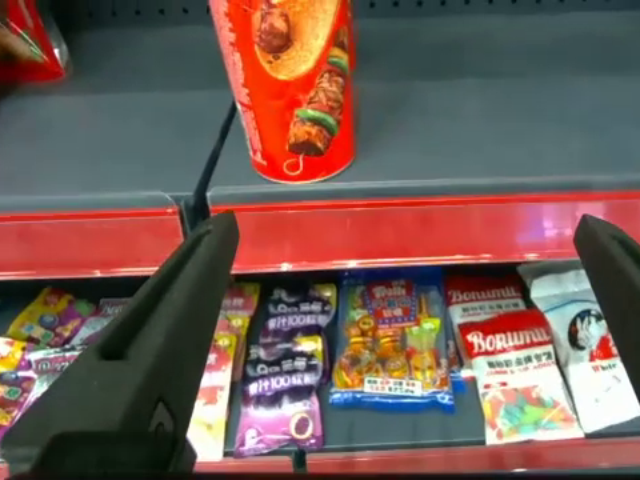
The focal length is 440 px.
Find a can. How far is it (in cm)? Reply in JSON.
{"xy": [284, 38], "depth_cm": 20.0}
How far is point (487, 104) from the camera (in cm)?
31.8
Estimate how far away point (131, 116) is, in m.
0.32
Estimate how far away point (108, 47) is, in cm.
41.5
